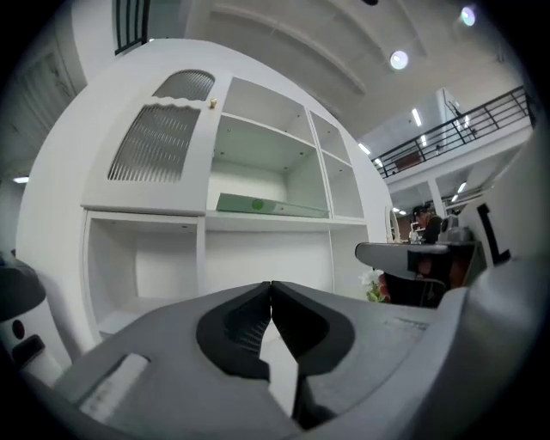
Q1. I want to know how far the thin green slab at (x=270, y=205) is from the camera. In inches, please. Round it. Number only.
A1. 12

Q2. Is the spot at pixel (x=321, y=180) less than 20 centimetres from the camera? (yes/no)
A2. No

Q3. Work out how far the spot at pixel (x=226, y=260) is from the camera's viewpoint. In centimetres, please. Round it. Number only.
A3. 47

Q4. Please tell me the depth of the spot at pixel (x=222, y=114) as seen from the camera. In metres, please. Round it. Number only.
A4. 0.32

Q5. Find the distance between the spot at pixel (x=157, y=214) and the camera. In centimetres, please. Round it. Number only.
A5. 21

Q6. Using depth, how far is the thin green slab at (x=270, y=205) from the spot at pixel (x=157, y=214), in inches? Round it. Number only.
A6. 10

